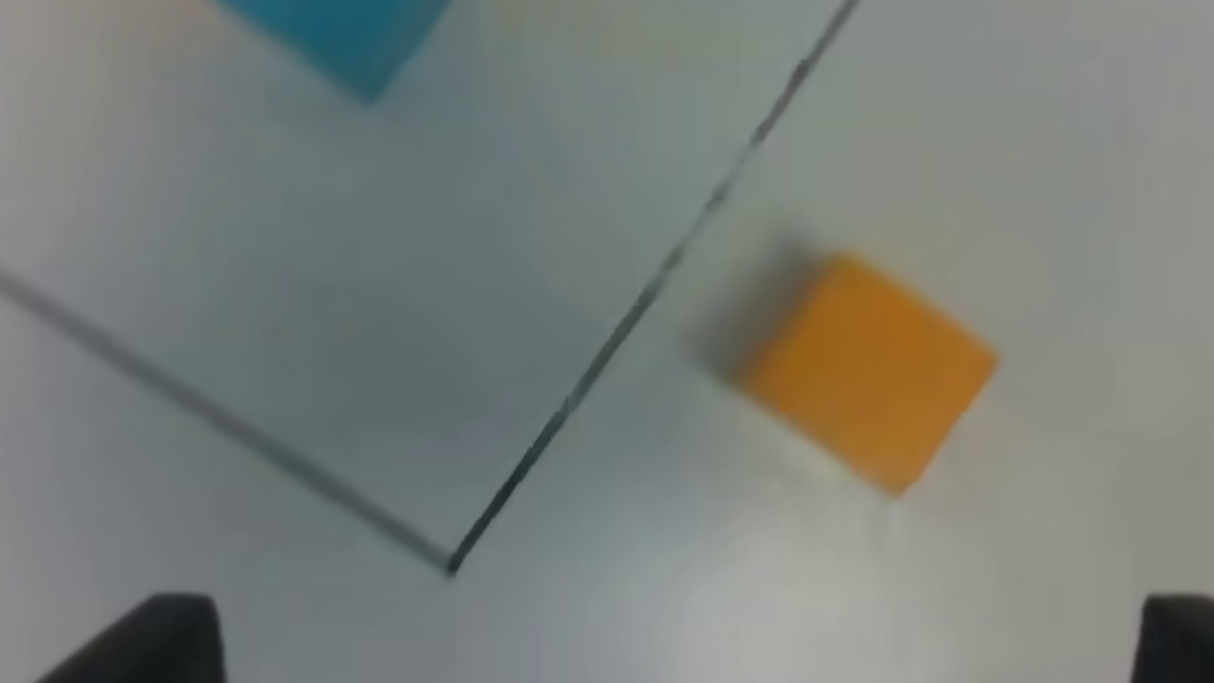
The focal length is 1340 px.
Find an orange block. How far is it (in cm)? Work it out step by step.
Location: (871, 373)
Edge pixels: (794, 317), (950, 428)
Span in pixels = sqrt((950 - 794)^2 + (428 - 317)^2) = 191 px
Actual span ≈ 4.3 cm
Distance from the camera = focal length * actual span / span in pixels = 1340 * 4.3 / 191 = 30.2 cm
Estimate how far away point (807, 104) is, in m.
0.34
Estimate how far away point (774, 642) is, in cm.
34.1
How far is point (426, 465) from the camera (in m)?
0.34
